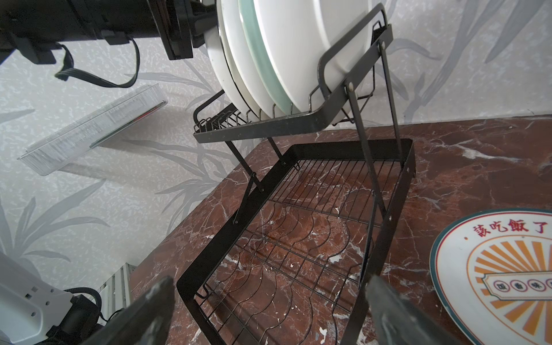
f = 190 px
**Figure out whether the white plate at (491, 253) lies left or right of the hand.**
right

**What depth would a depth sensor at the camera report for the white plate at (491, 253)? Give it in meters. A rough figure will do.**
0.24

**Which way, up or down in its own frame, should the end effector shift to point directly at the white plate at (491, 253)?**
down

